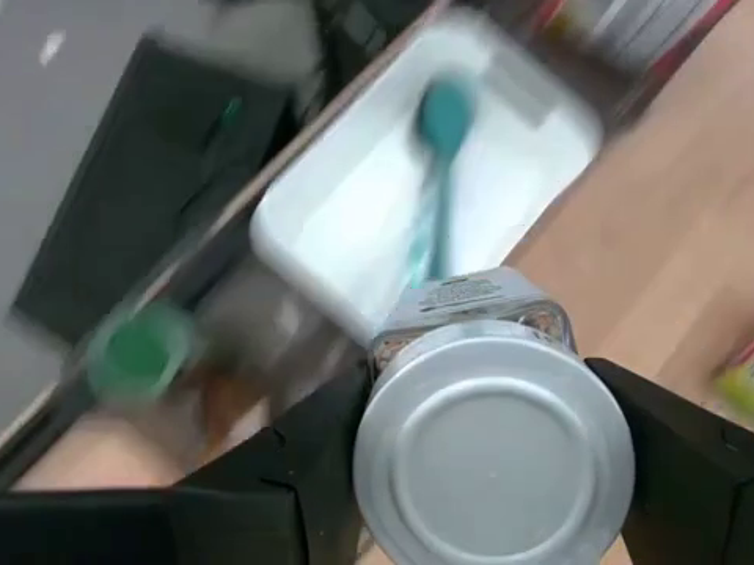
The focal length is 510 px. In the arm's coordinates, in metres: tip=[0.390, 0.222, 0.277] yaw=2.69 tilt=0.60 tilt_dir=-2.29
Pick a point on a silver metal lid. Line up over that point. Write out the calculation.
Silver metal lid: pixel (492, 455)
Spot straight below the gripper: (475, 376)
Gap right in the image ≈ -0.006 m (as if seen from straight overhead; perspective puts the point's pixel right of the landing spot)
Gap up in the image ≈ -0.013 m
Image right, in the arm's axes = (cos(yaw), sin(yaw)) = (cos(2.69), sin(2.69)) = (-0.900, 0.436)
Image up, in the arm's axes = (-sin(yaw), cos(yaw)) = (-0.436, -0.900)
Move = gap right * image right + gap up * image up = -0.006 * (-0.900, 0.436) + (-0.013) * (-0.436, -0.900) = (0.011, 0.009) m
Target = tip + move = (0.390, 0.222) + (0.011, 0.009) = (0.401, 0.231) m
Length of the move = sqrt(0.011^2 + 0.009^2) = 0.014 m
Lined up already (within 0.02 m)? 0.014 < 0.02, so yes
